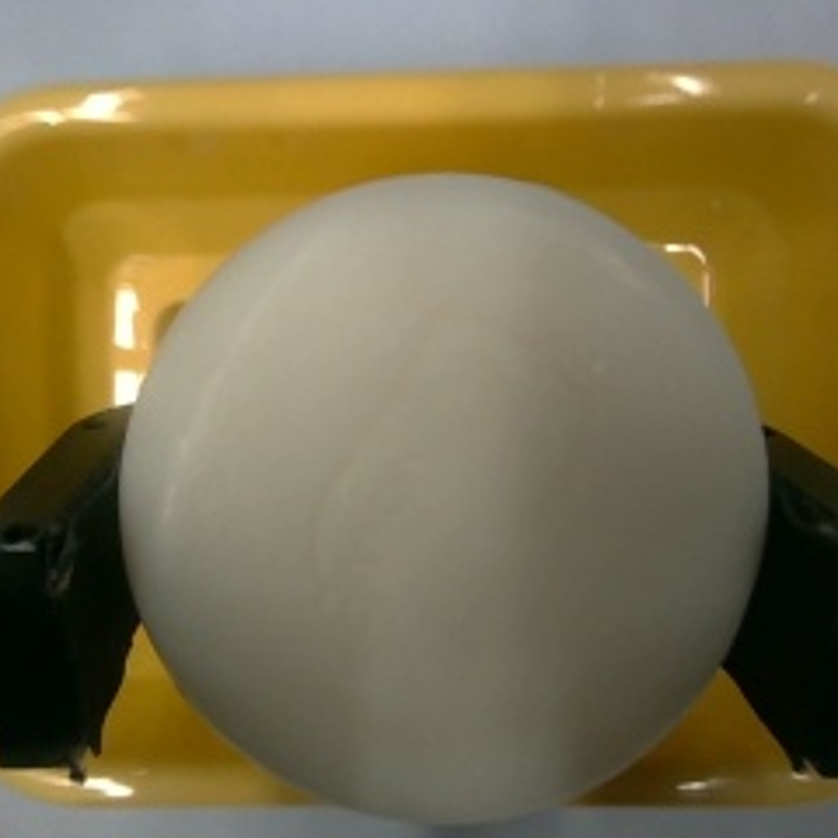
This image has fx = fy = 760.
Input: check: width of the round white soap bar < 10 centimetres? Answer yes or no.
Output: Yes
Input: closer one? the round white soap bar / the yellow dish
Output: The round white soap bar
